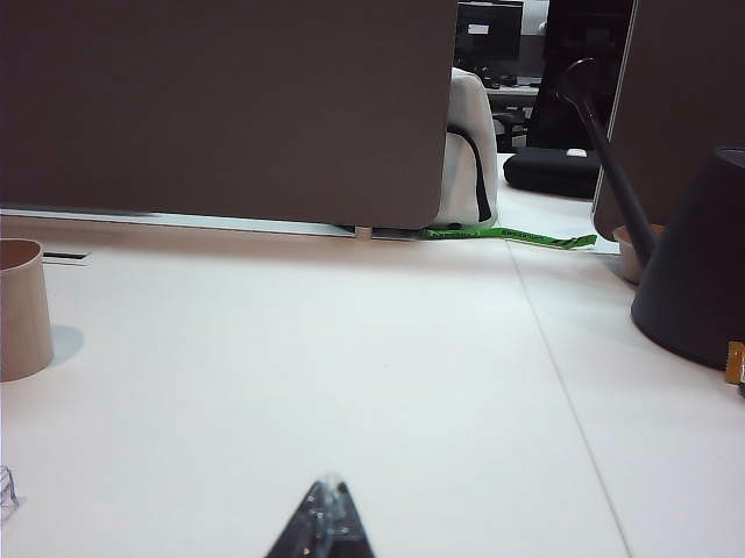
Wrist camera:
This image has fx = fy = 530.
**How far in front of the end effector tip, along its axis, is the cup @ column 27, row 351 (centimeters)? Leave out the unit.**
25

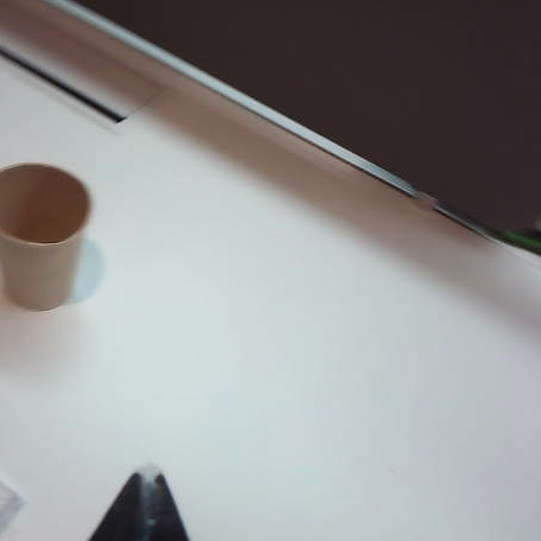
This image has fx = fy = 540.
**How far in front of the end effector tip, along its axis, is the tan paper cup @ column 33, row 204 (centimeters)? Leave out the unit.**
30

